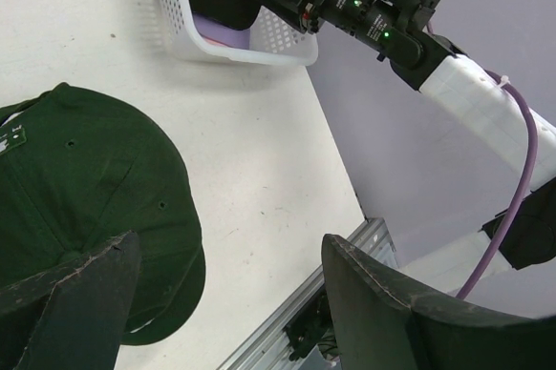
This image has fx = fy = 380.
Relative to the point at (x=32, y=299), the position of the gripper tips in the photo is higher.
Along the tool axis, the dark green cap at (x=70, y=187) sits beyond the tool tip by 61 mm.
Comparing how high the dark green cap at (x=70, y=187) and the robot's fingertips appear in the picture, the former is higher.
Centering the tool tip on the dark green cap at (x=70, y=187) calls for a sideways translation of 96 mm to the left.
